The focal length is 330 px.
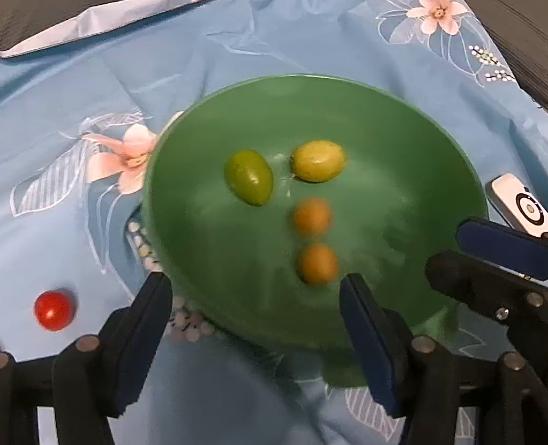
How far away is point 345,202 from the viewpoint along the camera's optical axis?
10.41 inches

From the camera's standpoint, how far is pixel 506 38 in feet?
1.40

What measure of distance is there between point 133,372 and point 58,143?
307 millimetres

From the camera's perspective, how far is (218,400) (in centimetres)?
15.7

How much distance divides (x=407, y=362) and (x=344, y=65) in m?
0.41

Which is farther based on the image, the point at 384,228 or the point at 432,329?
the point at 384,228

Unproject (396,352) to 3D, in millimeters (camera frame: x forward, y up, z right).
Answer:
(74, -33, 31)

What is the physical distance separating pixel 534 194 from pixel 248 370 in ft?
1.19

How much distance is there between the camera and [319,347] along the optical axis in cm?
12.2

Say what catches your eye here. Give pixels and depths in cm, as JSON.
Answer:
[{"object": "blue floral cloth", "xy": [45, 114], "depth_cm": 31.4}, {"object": "yellow fruit", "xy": [318, 160], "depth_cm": 25.4}, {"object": "green bowl", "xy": [173, 189], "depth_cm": 20.0}, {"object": "green fruit", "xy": [248, 176], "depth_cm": 24.4}]

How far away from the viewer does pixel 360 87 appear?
235 mm

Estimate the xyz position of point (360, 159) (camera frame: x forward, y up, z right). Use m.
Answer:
(0.272, 0.053, 0.074)

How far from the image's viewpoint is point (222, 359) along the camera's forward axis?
163 mm

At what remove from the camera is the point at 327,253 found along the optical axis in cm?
21.9

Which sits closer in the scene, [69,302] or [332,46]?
[69,302]

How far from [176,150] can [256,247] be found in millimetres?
89

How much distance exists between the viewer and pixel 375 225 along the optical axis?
25.2 centimetres

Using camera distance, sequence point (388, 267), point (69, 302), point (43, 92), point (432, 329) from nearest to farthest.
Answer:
point (432, 329)
point (69, 302)
point (388, 267)
point (43, 92)
